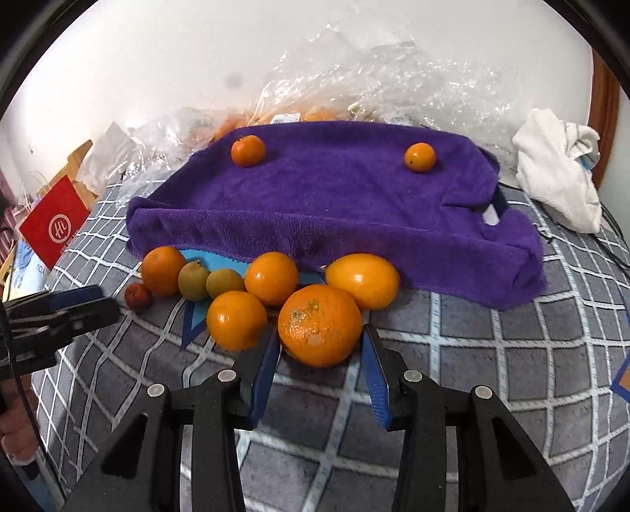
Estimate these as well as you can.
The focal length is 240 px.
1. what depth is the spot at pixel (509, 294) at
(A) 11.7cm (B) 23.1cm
A
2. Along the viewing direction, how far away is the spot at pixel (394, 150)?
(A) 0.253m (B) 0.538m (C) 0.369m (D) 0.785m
A
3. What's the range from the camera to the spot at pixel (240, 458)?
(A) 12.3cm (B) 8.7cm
B
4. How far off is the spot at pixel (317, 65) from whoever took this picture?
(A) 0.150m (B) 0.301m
B
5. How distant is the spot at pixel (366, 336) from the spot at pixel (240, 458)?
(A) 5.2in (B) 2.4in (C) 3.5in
C
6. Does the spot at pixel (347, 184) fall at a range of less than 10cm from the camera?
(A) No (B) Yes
A
